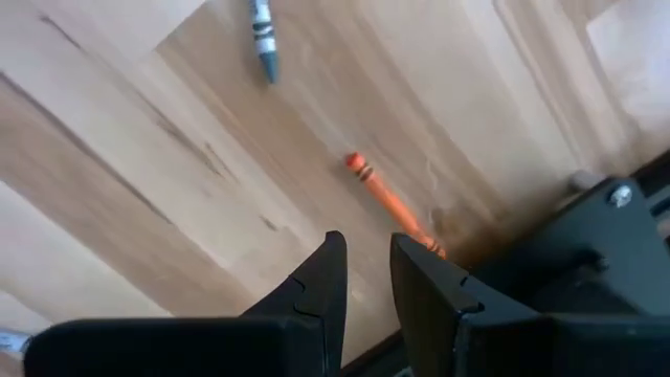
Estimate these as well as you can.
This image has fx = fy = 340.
> What is the fingertip distance to the grey-blue crayon at (x=264, y=30), in cm? Tell me briefly.
10.2cm away.
> Give the straight-line distance between the red-orange crayon at (x=401, y=214) and the tool tip. Give it in cm. Answer in a sentence.
The gap is 7.4cm.
